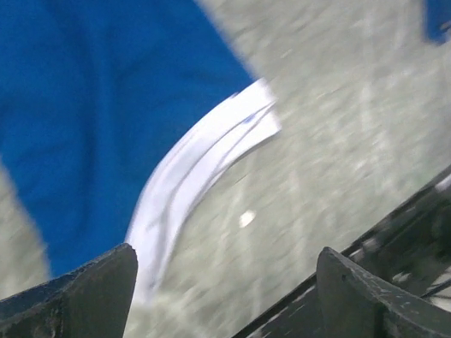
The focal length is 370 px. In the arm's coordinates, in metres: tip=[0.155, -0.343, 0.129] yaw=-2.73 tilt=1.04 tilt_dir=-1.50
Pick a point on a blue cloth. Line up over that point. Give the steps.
Blue cloth: pixel (86, 79)
Spot straight below the gripper: (146, 241)
Gap right in the image ≈ -0.043 m
Gap up in the image ≈ 0.099 m
Image right, in the arm's axes = (cos(yaw), sin(yaw)) = (cos(-2.73), sin(-2.73)) = (-0.916, -0.400)
Image up, in the arm's axes = (-sin(yaw), cos(yaw)) = (0.400, -0.916)
Move = gap right × image right + gap up × image up = -0.043 × (-0.916, -0.400) + 0.099 × (0.400, -0.916) = (0.079, -0.073) m
Goal = tip + move = (0.155, -0.343) + (0.079, -0.073) = (0.234, -0.416) m
Distance to move = √(0.079² + (-0.073)²) = 0.108 m
Lined up to begin with (within 0.02 m)? 0.108 ≥ 0.02, so no
